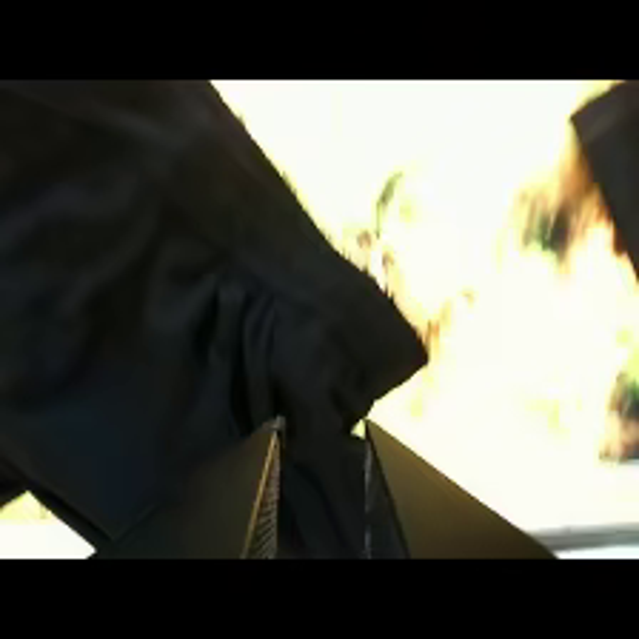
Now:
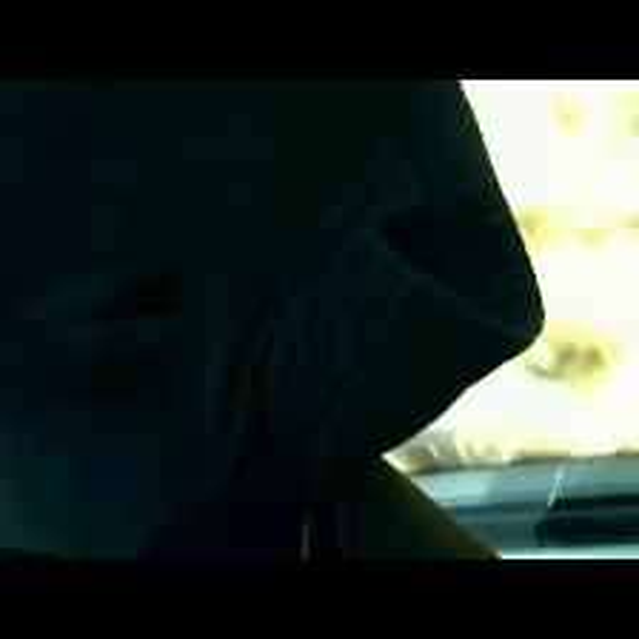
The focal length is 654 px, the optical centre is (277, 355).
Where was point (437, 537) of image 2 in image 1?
on the gripper
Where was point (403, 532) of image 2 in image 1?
on the gripper
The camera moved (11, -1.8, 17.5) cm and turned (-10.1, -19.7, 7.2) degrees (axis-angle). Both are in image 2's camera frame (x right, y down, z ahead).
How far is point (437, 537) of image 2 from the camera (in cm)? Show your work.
Same point in image 1: it moves with the camera, so can't triangulate
Estimated depth ≈ 10.6 cm
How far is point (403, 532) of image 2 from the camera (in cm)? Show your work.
Same point in image 1: it moves with the camera, so can't triangulate
Estimated depth ≈ 10.7 cm
